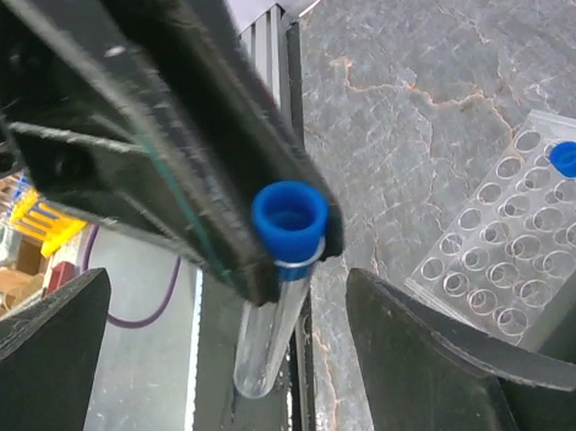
[INFO] claw tip to the blue cap near column 570, row 159 distance: 16.7 cm
